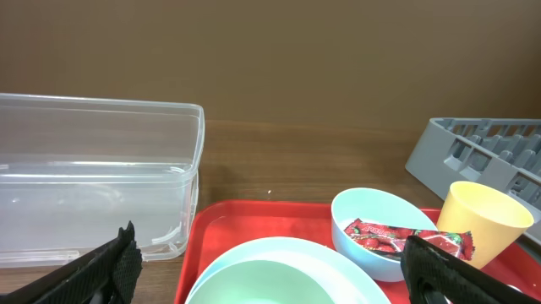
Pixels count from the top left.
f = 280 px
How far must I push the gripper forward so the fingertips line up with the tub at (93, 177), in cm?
About 12.4 centimetres

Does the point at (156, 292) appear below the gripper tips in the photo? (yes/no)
Yes

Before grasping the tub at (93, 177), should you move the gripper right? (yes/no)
No

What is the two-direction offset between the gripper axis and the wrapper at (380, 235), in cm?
12.7 centimetres right, 15.0 centimetres down

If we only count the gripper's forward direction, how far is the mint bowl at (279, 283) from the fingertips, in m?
About 0.097 metres

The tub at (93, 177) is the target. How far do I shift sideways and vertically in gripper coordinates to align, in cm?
14.8 centimetres left, 4.6 centimetres down

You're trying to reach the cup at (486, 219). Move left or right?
Right

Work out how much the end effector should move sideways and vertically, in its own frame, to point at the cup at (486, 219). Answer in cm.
21.7 centimetres right, 10.8 centimetres down

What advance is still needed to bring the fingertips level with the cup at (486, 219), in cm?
About 14.5 centimetres

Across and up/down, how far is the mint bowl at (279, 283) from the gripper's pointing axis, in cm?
0.8 centimetres right, 13.9 centimetres down

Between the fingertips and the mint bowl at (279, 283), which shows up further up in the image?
The fingertips

